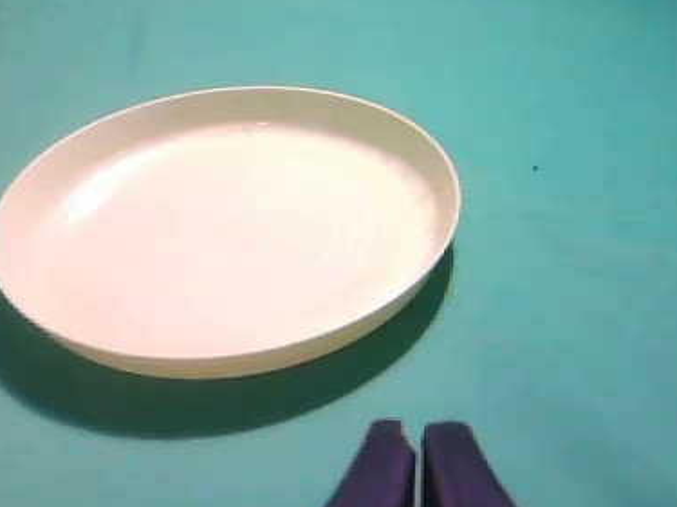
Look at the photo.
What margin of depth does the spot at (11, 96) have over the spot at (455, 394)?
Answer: 17.9 centimeters
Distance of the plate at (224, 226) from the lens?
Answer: 38.6 centimeters
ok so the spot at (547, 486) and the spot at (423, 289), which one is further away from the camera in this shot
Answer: the spot at (423, 289)
